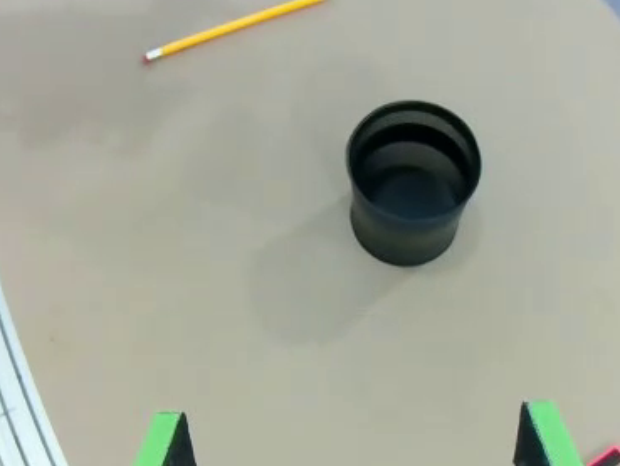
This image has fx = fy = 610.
Operator: From this vantage point, how far off is the yellow pencil located at <236, 26>? Round it. Reply in plain English.
Robot: Roughly 21 inches from the viewpoint.
Operator: How much is the distance from the yellow pencil located at <236, 26> to the spot at pixel <22, 73>? Round it. Reply in plain English.
Robot: Estimated: 8 inches.
Operator: Let me know the depth of the spot at pixel <22, 73>. Round it. Reply in plain English.
Robot: 21 inches from the camera.
Operator: Measure how far the spot at pixel <93, 71> and the spot at pixel <321, 133> are from each other. Round it. Reply in plain English.
Robot: It's about 9 inches.
Operator: Tell me if the spot at pixel <355, 312> is nearer to the camera than 9.9 inches. Return a boolean.
Robot: false
